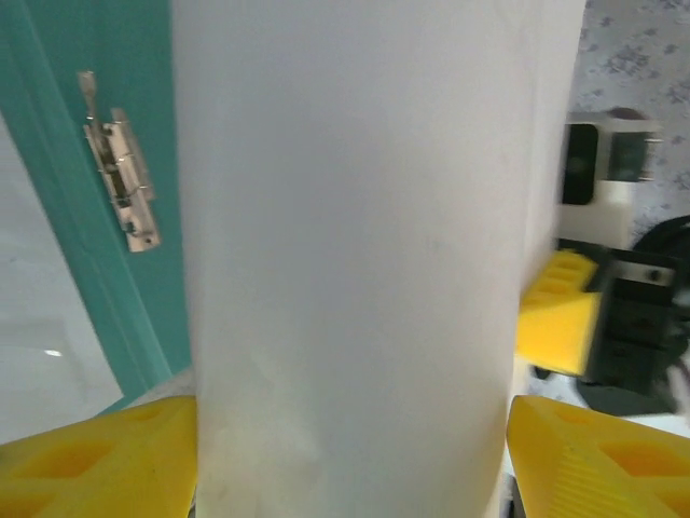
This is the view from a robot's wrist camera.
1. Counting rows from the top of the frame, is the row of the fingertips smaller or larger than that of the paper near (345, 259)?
larger
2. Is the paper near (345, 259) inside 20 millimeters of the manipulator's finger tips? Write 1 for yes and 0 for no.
0
